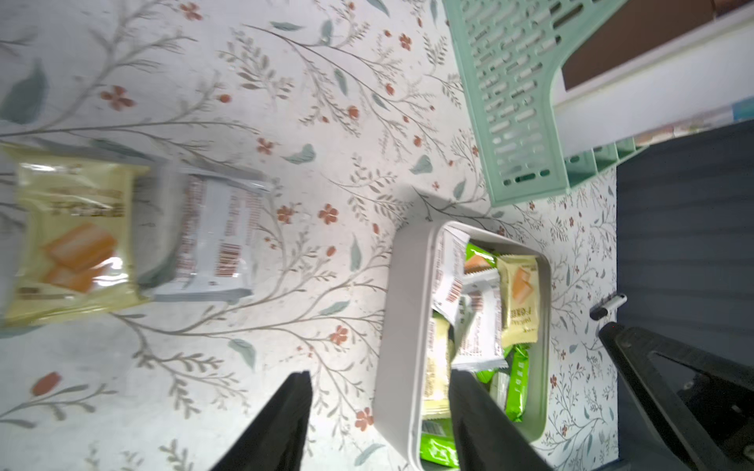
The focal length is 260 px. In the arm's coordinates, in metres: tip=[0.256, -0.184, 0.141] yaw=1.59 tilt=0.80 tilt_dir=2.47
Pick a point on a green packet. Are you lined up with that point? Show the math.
Green packet: at (438, 442)
Going straight down, the gripper lands at: (284, 324)
Offset right in the image ≈ 0.117 m
Offset up in the image ≈ -0.096 m
Image right, in the arm's axes = (cos(yaw), sin(yaw)) = (cos(1.59), sin(1.59)) = (-0.019, 1.000)
Image up, in the arm's axes = (-sin(yaw), cos(yaw)) = (-1.000, -0.019)
Move = offset right * image right + offset up * image up = 0.117 * (-0.019, 1.000) + (-0.096) * (-1.000, -0.019) = (0.094, 0.119) m
Target = tip + move = (0.256, -0.184) + (0.094, 0.119) = (0.350, -0.065) m
Distance to move = sqrt(0.094^2 + 0.119^2) = 0.152 m
Lined up (within 0.02 m)? 0.152 >= 0.02, so no
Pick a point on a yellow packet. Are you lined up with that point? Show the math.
Yellow packet: at (74, 277)
Going straight down, the gripper lands at: (284, 324)
Offset right in the image ≈ -0.108 m
Offset up in the image ≈ 0.035 m
Image right, in the arm's axes = (cos(yaw), sin(yaw)) = (cos(1.59), sin(1.59)) = (-0.019, 1.000)
Image up, in the arm's axes = (-sin(yaw), cos(yaw)) = (-1.000, -0.019)
Move = offset right * image right + offset up * image up = -0.108 * (-0.019, 1.000) + 0.035 * (-1.000, -0.019) = (-0.033, -0.109) m
Target = tip + move = (0.256, -0.184) + (-0.033, -0.109) = (0.223, -0.293) m
Distance to move = sqrt((-0.033)^2 + (-0.109)^2) = 0.114 m
Lined up (within 0.02 m)? 0.114 >= 0.02, so no
